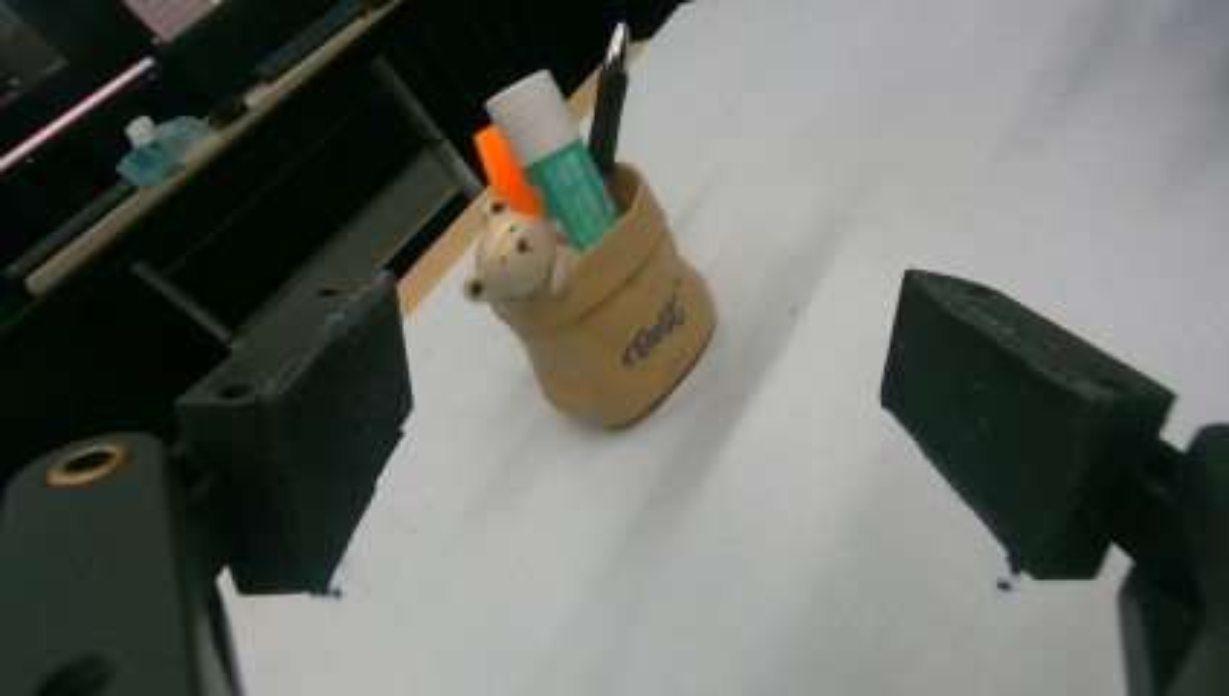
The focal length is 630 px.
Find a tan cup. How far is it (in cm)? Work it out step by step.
Location: (613, 334)
Endpoints: (542, 388), (674, 246)
Span in pixels = √((674 − 542)² + (388 − 246)²) = 194 px
Actual span ≈ 7.8 cm
Depth = focal length × actual span / span in pixels = 630 × 7.8 / 194 = 25.3 cm
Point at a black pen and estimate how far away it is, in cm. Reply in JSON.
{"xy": [613, 79], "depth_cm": 23.5}
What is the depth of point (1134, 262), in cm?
20.4
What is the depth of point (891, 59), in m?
0.354
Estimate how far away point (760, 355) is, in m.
0.255
